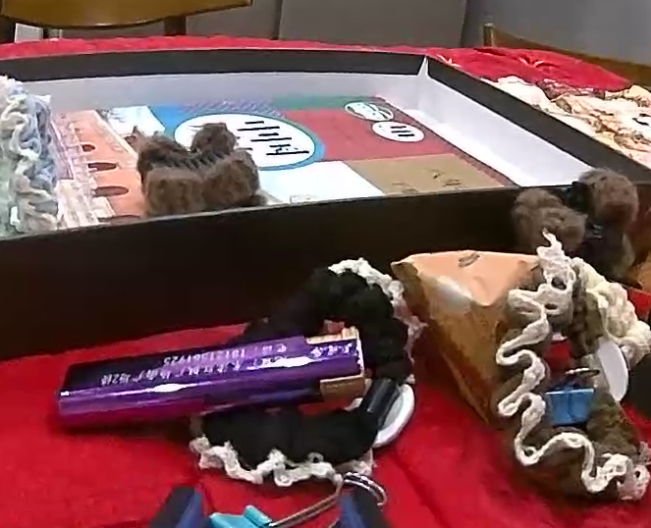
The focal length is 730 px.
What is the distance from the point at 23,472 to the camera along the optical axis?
0.17 metres

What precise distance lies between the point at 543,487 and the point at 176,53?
1.044 ft

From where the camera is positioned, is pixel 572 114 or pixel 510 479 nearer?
pixel 510 479

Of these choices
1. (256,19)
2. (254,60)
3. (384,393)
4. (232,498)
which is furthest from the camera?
(256,19)

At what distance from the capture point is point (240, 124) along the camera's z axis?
396 mm

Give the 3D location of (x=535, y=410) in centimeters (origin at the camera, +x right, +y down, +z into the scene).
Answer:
(5.4, 3.7, 18.0)

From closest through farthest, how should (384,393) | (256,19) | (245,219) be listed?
1. (384,393)
2. (245,219)
3. (256,19)

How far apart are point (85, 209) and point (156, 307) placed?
8.7 centimetres

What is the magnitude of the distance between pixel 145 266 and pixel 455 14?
5.217 feet

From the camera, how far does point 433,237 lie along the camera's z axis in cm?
25.9

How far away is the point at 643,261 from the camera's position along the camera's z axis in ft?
0.92

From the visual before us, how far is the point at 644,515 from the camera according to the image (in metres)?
0.18

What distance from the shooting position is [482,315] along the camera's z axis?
198 millimetres

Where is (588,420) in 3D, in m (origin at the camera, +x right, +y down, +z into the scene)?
(0.072, 0.041, 0.188)

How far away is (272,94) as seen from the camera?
0.44 metres

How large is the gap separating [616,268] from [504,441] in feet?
0.35

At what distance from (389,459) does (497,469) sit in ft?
0.10

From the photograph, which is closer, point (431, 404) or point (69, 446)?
point (69, 446)

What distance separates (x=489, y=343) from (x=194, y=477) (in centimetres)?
8.6

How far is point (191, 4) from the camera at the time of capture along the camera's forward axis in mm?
1089

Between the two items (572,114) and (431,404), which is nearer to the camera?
(431,404)

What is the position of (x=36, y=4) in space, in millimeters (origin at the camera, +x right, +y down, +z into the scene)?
(-437, -412, 1030)

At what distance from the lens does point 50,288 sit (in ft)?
0.66
